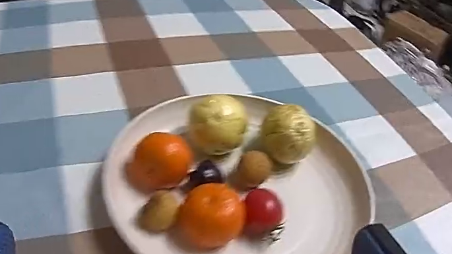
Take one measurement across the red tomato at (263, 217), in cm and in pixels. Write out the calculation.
Actual size ≈ 3.3 cm
Endpoints: (263, 236), (264, 188)
Apparent size = √((264 − 263)² + (236 − 188)²) = 48 px
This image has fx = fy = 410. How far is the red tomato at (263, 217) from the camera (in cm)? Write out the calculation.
Depth = focal length × actual size ÷ apparent size = 410 × 3.3 ÷ 48 = 28.2 cm
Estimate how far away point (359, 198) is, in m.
0.284
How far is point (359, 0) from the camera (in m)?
1.866
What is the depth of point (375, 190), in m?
0.320
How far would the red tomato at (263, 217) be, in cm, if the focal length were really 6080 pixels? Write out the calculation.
Depth = focal length × actual size ÷ apparent size = 6080 × 3.3 ÷ 48 = 418.0 cm
